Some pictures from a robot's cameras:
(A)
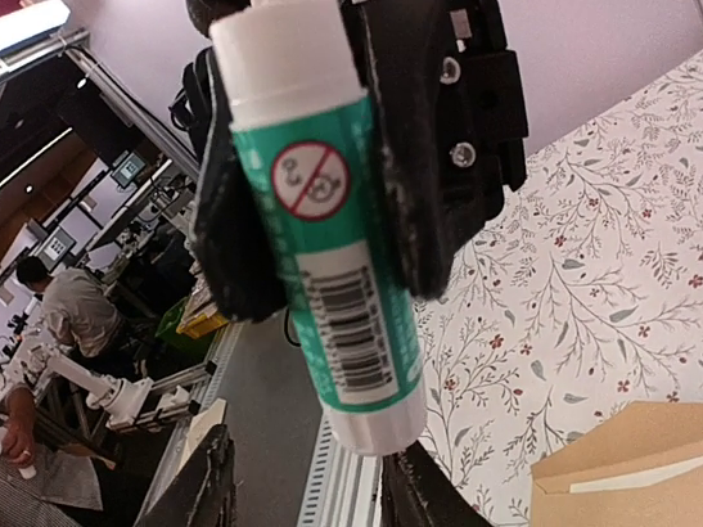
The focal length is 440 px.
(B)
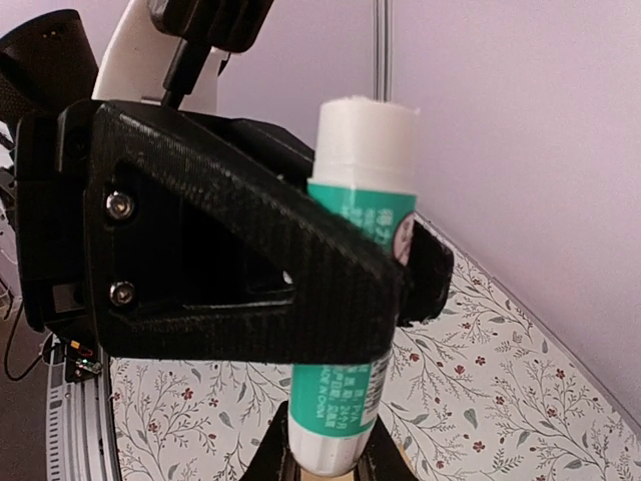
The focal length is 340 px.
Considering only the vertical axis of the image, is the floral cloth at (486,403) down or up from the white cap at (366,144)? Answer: down
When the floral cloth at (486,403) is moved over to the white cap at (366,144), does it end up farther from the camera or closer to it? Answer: closer
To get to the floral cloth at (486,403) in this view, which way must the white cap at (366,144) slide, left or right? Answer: right
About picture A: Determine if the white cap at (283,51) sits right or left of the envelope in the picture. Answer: left
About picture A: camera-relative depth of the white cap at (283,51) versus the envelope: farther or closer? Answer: closer
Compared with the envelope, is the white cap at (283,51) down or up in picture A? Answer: up
